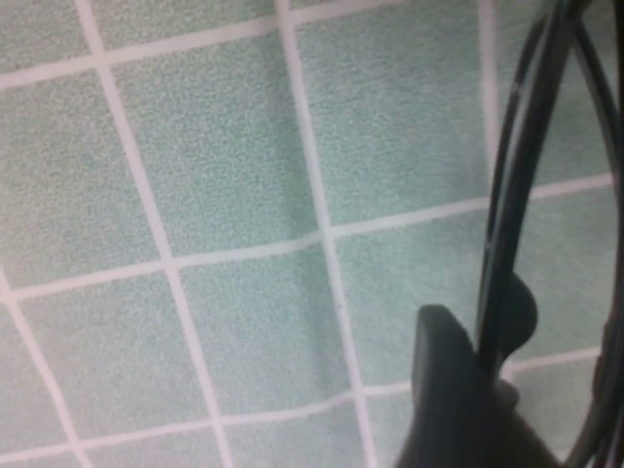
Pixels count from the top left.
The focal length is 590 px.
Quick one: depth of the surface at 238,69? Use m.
Estimated at 0.128 m.

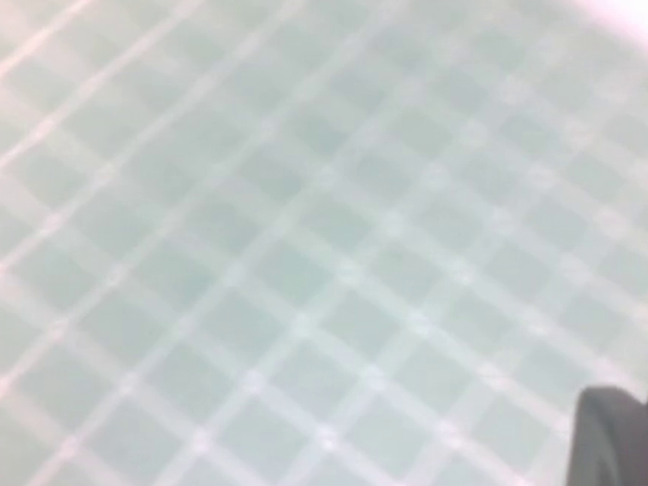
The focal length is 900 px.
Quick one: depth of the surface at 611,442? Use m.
Estimated at 0.101 m.

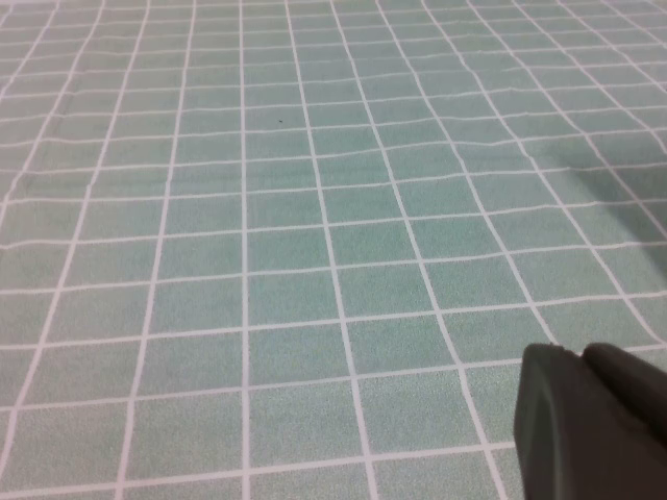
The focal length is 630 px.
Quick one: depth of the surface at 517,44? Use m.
Estimated at 0.582 m.

